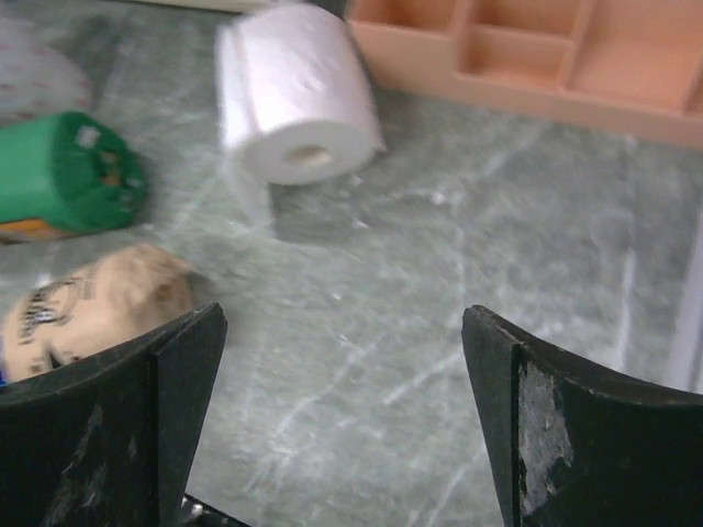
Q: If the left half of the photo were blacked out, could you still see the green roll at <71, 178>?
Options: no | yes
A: no
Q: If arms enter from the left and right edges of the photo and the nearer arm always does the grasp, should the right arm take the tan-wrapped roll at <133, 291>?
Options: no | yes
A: no
